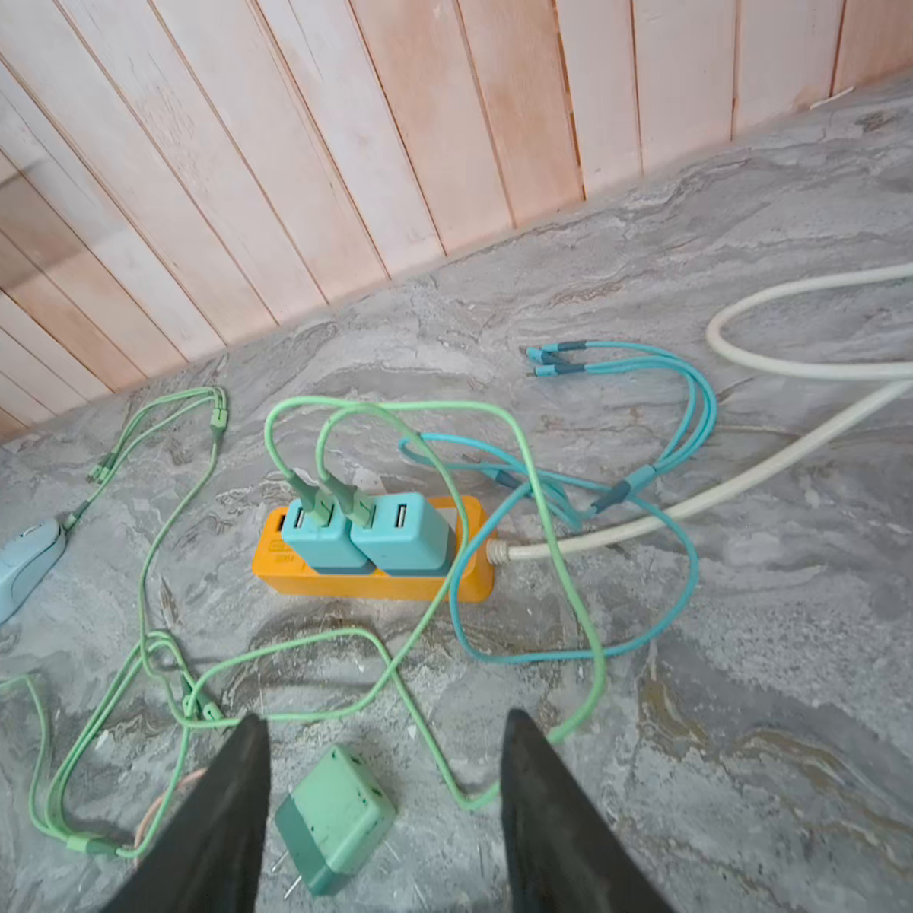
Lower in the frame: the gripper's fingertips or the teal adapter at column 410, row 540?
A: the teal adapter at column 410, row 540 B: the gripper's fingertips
B
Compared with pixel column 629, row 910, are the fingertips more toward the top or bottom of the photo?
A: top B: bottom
A
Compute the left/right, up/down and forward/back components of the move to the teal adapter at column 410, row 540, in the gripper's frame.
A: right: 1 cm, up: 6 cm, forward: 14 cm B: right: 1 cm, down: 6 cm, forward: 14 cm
B
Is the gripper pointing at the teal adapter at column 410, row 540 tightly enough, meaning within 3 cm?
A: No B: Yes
A
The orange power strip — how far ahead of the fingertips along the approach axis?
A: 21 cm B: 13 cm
A
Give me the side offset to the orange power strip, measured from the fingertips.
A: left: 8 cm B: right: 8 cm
A
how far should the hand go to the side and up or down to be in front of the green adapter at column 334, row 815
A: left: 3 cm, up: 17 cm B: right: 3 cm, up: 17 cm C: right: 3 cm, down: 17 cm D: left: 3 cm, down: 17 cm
D
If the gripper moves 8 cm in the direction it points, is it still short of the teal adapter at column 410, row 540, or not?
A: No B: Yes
B
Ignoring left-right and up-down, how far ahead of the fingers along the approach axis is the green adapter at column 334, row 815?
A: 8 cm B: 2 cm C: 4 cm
A
